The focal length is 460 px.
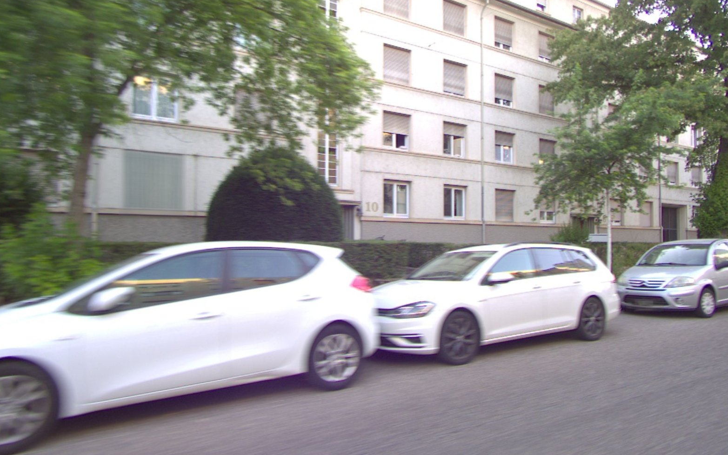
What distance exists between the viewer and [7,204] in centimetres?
974

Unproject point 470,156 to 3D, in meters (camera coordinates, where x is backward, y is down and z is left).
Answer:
(-23.67, -3.53, -5.48)

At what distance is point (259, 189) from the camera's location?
38.6 feet

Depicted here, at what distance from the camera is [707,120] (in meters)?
16.9

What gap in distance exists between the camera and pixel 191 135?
1649 cm

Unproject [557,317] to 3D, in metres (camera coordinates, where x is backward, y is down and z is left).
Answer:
(-6.53, 1.22, -2.73)

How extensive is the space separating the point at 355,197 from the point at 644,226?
2325 cm

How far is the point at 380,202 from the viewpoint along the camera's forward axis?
20.8 m

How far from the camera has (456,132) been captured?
23.5 m

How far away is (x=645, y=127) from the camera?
14.6 meters

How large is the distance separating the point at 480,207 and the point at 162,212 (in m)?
15.4

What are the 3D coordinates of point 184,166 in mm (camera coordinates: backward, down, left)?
(-16353, -2114, 6462)

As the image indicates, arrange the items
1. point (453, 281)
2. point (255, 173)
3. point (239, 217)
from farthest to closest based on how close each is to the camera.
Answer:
1. point (239, 217)
2. point (255, 173)
3. point (453, 281)

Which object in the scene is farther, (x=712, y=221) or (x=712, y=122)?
(x=712, y=221)

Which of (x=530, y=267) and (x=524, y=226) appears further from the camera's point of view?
(x=524, y=226)

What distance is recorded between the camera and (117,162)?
50.0ft

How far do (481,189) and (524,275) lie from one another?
722 inches

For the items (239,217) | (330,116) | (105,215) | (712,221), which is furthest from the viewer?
(712,221)

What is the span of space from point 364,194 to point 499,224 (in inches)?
338

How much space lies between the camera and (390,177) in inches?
833

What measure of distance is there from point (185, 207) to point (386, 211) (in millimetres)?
8895

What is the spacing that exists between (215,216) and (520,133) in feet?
63.0

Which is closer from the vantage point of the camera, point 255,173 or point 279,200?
point 255,173
